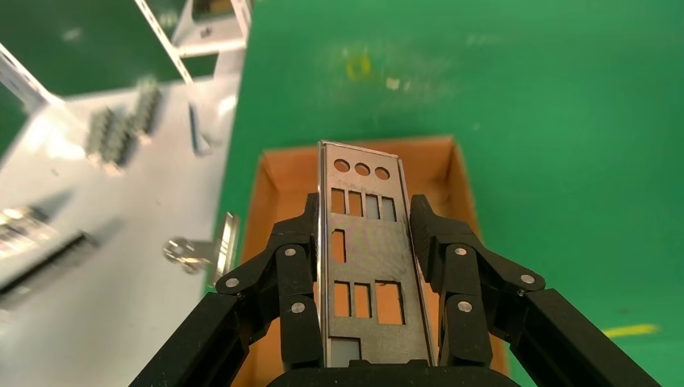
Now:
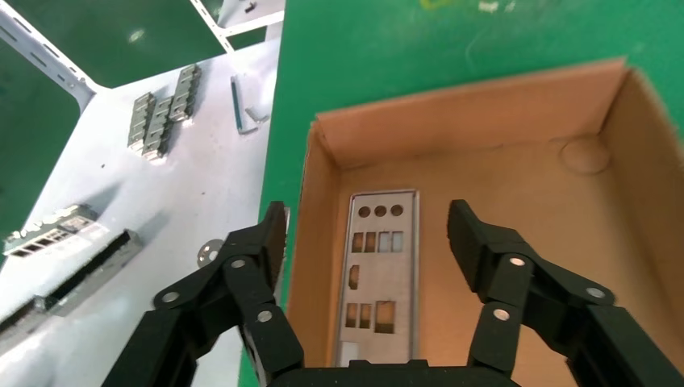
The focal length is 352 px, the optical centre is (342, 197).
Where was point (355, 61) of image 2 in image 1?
[296, 112]
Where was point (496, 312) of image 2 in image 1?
on the gripper
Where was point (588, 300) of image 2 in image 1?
on the gripper
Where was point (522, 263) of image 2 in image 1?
on the gripper
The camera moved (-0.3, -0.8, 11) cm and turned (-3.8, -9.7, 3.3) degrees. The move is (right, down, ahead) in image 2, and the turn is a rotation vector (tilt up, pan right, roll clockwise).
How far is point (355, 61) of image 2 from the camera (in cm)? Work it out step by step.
Match in image 1: (296, 112)
Lens distortion: small
Without the rotation = (296, 112) rotated by (3.8, 9.7, -3.3) degrees = (350, 89)
Parallax in y = 89 - 61 = 28 px
Pixels from centre = 89 - 197 = -108 px
Depth = (focal length * move down - pixels from centre * move ahead) / parallax = (352 * (-0.8) - (-108) * 11) / 28 = (-281.6 - (-1188)) / 28 = 906.4 / 28 = 32.4 cm
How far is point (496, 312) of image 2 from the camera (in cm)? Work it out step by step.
Match in image 1: it moves with the camera, so can't triangulate
Estimated depth ≈ 9.1 cm
